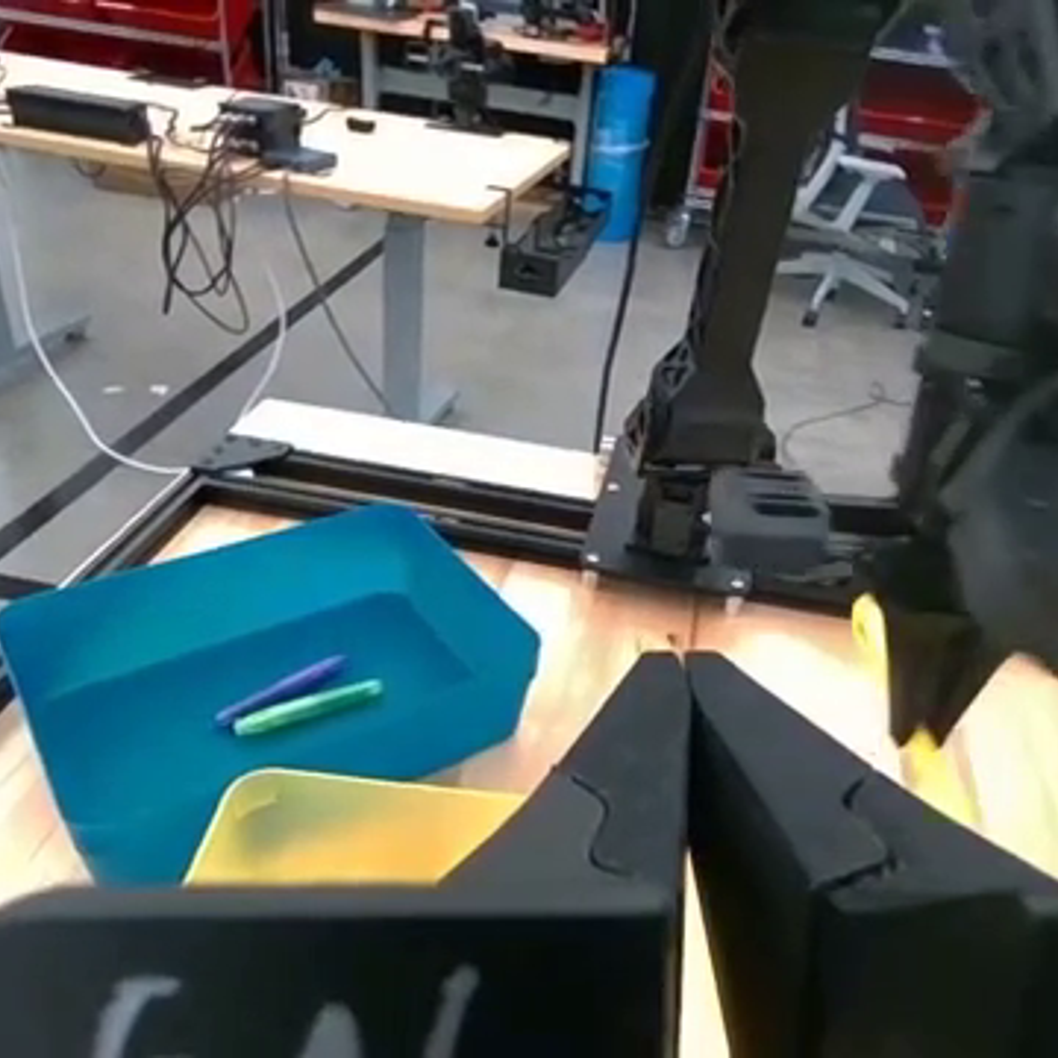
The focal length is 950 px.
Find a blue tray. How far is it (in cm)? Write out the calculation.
Location: (139, 648)
Endpoints: (41, 762), (498, 599)
Apparent size = sqrt((498 - 41)^2 + (762 - 599)^2) = 485 px
Actual size ≈ 27.0 cm
Distance = focal length * actual size / apparent size = 950 * 27.0 / 485 = 52.9 cm
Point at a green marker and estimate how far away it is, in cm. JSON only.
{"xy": [277, 718], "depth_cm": 55.3}
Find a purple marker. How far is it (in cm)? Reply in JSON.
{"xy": [321, 671], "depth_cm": 59.0}
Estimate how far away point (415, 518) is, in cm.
64.2
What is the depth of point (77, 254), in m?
3.59
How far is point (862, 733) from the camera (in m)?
0.61
